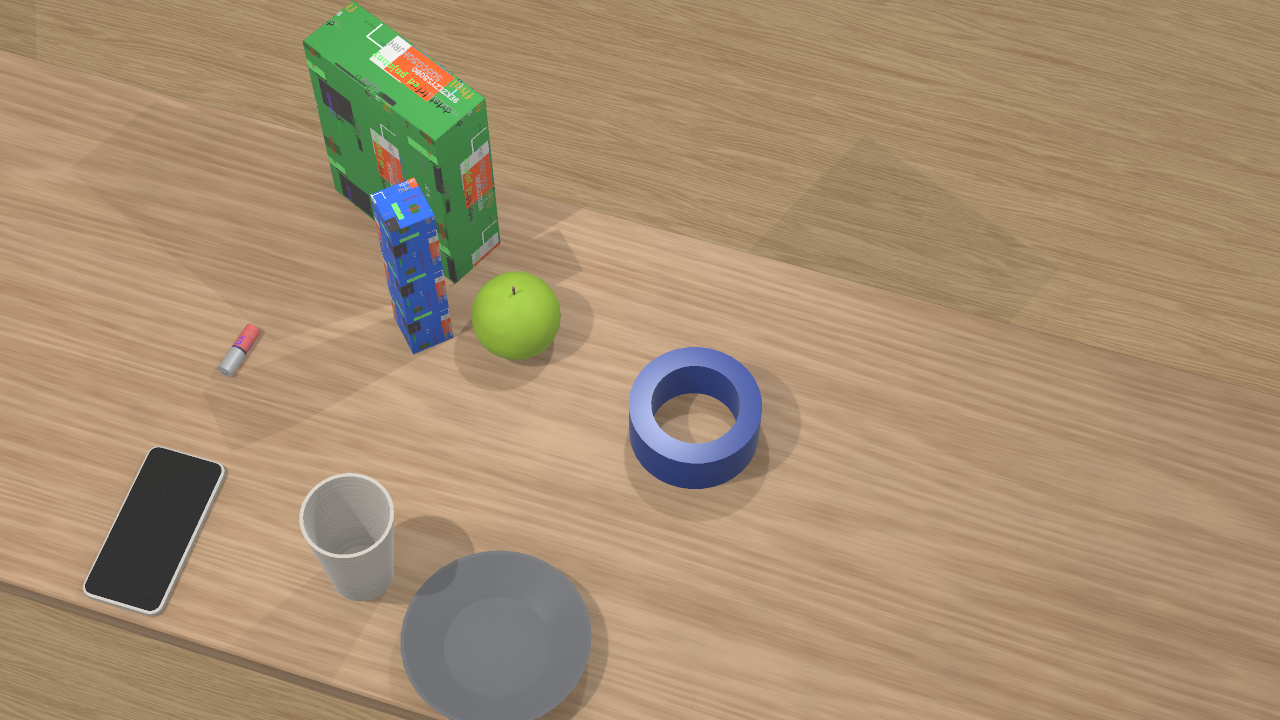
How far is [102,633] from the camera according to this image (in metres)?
2.648

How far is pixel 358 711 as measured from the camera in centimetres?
259.4

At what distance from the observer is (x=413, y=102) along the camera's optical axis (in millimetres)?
1676

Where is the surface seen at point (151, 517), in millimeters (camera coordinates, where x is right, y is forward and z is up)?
(-415, 1717, -134)

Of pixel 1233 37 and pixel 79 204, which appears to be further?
pixel 1233 37

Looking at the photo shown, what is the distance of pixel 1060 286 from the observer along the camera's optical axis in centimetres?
292.3

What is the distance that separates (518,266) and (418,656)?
15.55 inches

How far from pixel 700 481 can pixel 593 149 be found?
1.388 m

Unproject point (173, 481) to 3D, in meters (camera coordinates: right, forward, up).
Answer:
(-0.400, 1.734, -0.104)

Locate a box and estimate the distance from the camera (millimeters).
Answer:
(413,264), 1692 millimeters

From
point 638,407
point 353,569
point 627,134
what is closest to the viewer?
point 353,569

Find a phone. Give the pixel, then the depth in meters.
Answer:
(154, 531), 1.710 meters

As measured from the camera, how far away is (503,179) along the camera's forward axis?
118.78 inches

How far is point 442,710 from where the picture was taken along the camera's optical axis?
1.615 metres

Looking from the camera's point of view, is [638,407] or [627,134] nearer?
[638,407]

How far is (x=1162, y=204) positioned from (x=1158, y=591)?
1412 millimetres

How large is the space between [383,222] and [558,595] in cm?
33.9

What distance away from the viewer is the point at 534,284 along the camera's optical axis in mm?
1765

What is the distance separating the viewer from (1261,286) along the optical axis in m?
2.923
